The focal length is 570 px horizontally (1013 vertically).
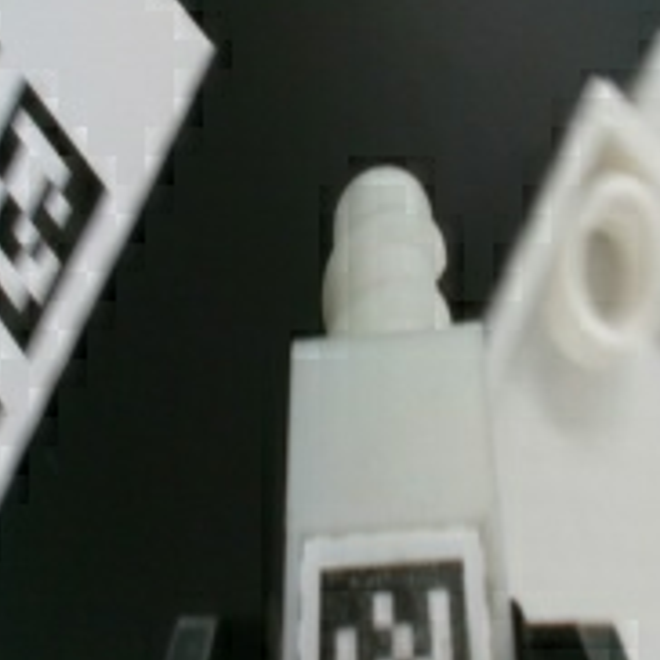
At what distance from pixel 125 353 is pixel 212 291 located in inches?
1.37

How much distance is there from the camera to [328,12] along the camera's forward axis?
0.220m

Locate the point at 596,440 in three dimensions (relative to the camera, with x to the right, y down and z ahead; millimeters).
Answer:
(89, 21, 187)

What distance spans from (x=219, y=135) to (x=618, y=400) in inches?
5.99

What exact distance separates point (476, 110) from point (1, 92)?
18.6 cm

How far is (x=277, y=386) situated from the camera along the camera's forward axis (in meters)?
0.207

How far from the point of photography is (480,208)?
20.4 centimetres

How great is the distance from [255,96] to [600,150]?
0.123m

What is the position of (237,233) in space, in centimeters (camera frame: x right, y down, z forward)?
(-3.4, -2.0, 21.5)

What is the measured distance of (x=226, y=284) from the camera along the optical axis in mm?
214

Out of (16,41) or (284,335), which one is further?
(16,41)

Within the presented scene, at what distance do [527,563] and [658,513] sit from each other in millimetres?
42

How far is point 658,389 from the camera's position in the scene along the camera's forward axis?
0.186 metres

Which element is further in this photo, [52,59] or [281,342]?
[52,59]

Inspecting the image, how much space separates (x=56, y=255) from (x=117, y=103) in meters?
0.040

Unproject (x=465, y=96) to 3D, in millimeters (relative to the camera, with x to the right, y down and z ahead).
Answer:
(50, -48, 209)

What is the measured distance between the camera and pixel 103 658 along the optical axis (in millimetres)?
205

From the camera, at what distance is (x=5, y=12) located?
9.42 inches

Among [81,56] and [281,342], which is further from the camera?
[81,56]

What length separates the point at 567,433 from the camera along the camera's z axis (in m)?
0.189

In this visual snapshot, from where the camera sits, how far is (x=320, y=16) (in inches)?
8.68
